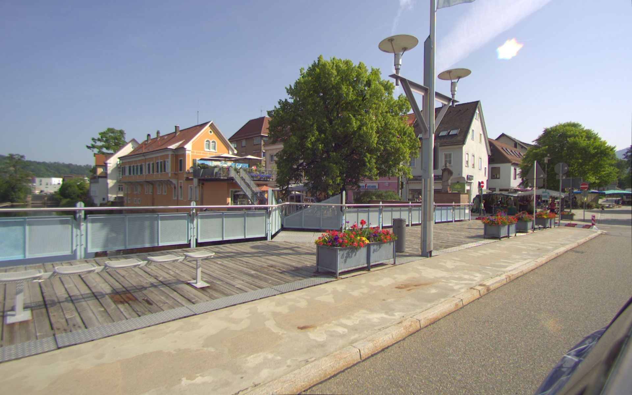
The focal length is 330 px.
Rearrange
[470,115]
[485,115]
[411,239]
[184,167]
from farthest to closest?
[184,167] > [485,115] > [470,115] > [411,239]

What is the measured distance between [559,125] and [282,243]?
39.6 m

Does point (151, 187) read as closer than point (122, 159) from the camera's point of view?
Yes

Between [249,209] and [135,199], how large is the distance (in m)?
59.8

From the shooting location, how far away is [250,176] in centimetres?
3993

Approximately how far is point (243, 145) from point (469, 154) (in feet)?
171

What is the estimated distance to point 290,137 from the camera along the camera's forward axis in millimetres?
24136

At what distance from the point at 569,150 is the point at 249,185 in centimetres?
3388

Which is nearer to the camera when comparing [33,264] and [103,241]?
[33,264]

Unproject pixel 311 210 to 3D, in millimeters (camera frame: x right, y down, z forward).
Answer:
(-11, 579, 11742)

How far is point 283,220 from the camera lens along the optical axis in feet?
38.7

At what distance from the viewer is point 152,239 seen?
7360 mm

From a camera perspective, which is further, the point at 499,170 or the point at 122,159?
the point at 122,159

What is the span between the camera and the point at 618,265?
7265 millimetres

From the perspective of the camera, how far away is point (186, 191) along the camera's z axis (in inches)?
1801

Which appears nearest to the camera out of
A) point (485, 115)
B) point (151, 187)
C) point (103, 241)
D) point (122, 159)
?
point (103, 241)

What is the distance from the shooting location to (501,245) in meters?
9.34

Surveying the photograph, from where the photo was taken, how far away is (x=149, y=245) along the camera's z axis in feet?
24.0

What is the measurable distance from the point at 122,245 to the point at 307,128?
63.0ft

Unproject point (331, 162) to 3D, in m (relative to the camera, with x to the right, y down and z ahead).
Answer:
(1.45, -2.20, 23.85)

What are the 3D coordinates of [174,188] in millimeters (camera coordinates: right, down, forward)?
(-20590, -752, 48988)

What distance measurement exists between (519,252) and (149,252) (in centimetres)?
889

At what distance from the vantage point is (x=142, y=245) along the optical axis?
7.22 metres
